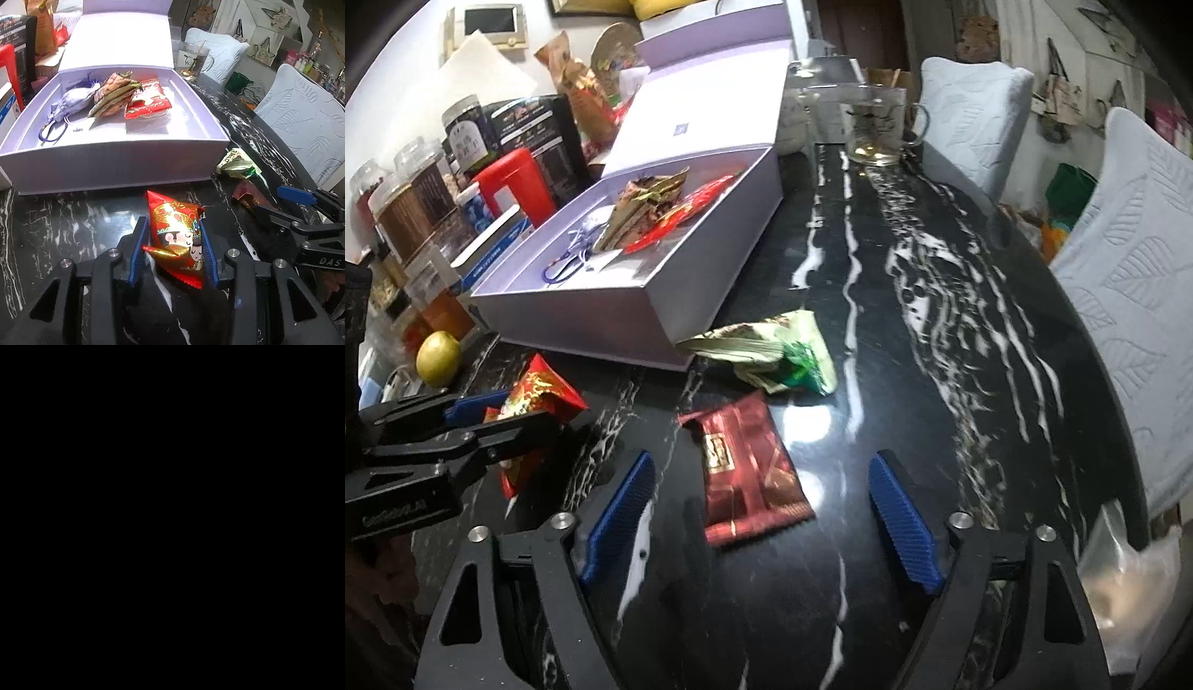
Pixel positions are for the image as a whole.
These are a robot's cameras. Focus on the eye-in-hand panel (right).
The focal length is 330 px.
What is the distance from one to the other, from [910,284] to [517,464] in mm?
244

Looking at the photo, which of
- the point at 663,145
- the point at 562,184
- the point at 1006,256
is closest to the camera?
the point at 1006,256

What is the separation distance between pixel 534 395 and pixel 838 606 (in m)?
0.16

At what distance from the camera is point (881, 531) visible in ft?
0.35

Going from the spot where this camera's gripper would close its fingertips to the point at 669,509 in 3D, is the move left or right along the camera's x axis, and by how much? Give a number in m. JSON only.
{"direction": "left", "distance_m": 0.041}

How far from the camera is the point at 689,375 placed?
0.17m

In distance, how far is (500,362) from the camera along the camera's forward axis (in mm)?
219

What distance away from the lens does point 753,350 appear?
14.6 cm

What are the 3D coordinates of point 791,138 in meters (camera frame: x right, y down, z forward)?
(0.041, -0.315, 0.380)

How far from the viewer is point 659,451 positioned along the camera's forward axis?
14.6cm

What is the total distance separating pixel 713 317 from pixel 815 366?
0.08 meters

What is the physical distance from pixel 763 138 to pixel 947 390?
10.63 inches

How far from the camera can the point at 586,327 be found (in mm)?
172

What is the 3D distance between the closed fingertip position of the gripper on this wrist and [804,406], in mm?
31

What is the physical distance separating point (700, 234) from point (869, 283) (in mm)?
107

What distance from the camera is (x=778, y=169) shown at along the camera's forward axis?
27.2 cm

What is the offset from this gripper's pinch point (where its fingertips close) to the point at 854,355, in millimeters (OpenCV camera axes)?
(46, -40, 33)

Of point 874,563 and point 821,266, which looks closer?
point 874,563

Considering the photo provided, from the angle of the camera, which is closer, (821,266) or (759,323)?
(759,323)

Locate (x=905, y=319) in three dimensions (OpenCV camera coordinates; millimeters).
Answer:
(81, -24, 172)

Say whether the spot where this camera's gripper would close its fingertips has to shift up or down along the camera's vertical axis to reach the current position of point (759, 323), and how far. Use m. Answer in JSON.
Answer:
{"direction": "up", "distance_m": 0.054}

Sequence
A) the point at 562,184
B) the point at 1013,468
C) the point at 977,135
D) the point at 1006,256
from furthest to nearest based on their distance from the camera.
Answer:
1. the point at 977,135
2. the point at 562,184
3. the point at 1006,256
4. the point at 1013,468

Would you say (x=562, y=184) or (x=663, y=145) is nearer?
(x=663, y=145)

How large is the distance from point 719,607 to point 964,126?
30.41 inches

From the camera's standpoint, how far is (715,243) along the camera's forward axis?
0.594 feet

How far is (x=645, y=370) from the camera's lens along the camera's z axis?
0.18 metres

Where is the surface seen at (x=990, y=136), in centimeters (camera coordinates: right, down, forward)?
(39.8, -39.4, 36.1)
